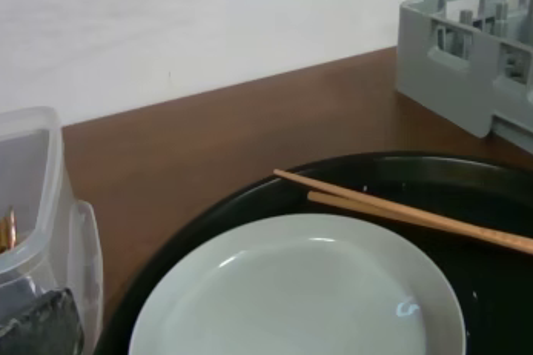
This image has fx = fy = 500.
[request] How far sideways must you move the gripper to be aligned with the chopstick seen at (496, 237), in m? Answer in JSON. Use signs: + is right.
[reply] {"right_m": 0.12}
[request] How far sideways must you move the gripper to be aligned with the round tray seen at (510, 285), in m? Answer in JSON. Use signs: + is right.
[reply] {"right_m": 0.12}
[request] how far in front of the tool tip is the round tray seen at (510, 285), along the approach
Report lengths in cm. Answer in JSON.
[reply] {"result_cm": 18}
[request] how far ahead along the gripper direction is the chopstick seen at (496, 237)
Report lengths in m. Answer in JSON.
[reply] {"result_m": 0.21}
